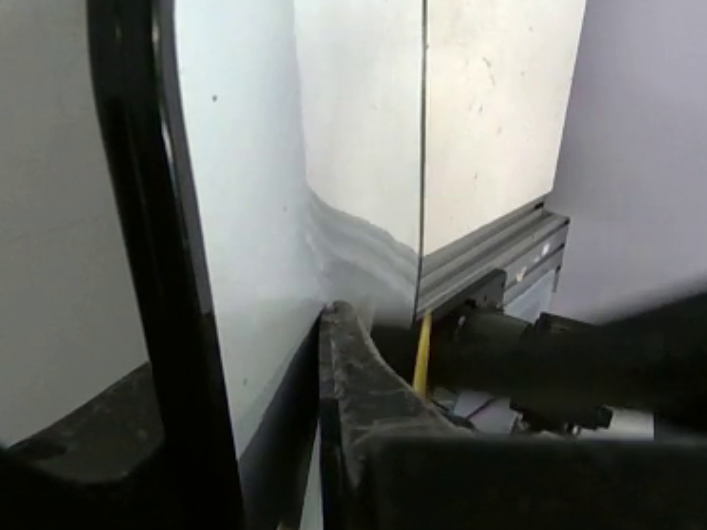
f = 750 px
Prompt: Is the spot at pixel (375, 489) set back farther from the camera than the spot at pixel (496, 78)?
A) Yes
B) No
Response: B

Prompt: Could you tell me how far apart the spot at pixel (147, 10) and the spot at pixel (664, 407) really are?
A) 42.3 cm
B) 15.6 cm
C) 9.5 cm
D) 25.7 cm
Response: B

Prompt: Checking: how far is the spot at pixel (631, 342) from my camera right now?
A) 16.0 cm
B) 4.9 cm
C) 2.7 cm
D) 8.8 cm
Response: A

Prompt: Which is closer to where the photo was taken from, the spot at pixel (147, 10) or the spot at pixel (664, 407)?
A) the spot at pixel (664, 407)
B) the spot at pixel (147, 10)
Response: B

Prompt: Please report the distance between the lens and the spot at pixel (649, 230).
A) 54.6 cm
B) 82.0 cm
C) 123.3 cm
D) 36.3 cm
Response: B

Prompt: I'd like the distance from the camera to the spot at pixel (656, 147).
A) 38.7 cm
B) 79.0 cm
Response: B

